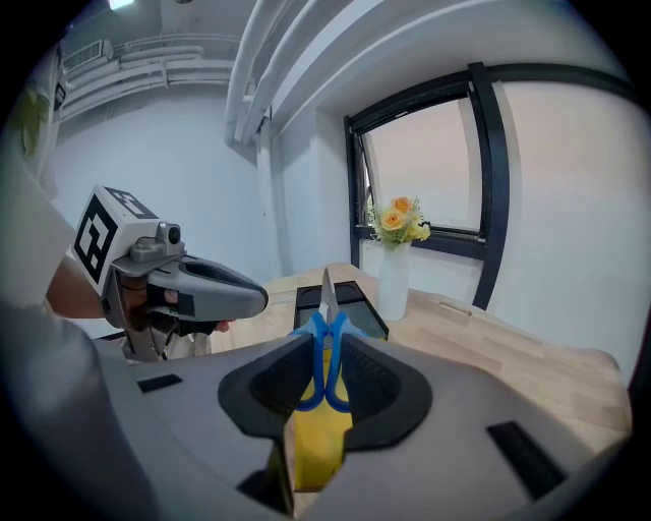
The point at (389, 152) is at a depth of ninety-three centimetres.
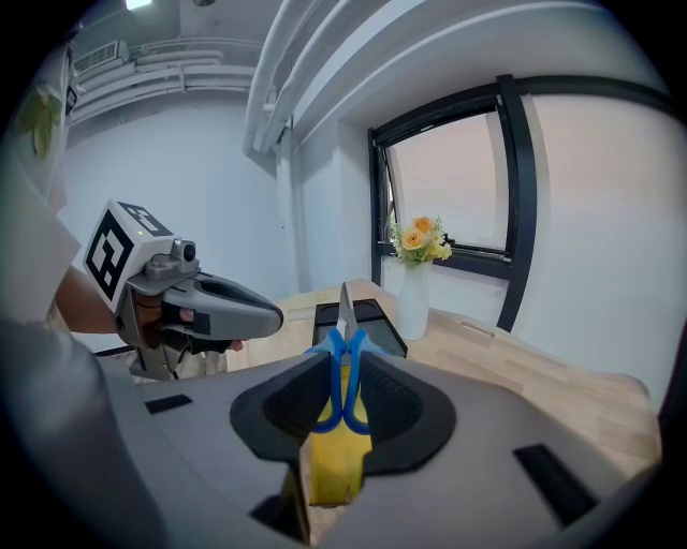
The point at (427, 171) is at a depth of eighty-nine centimetres.
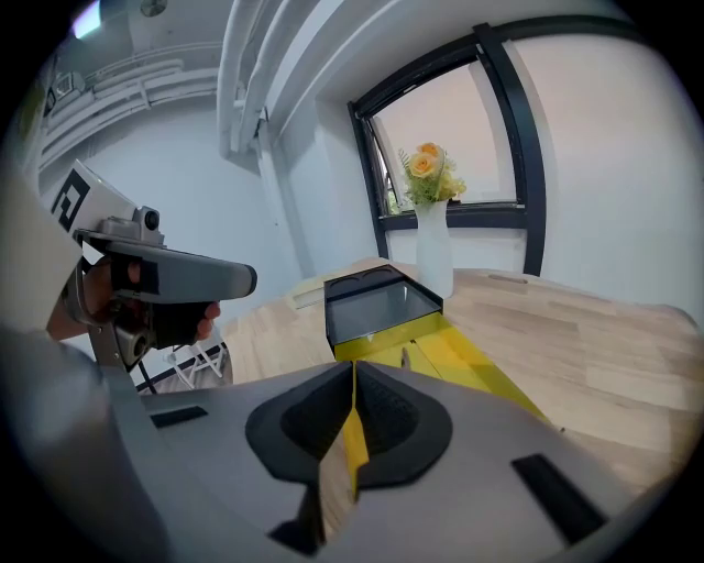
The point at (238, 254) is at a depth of one hundred fifty centimetres.
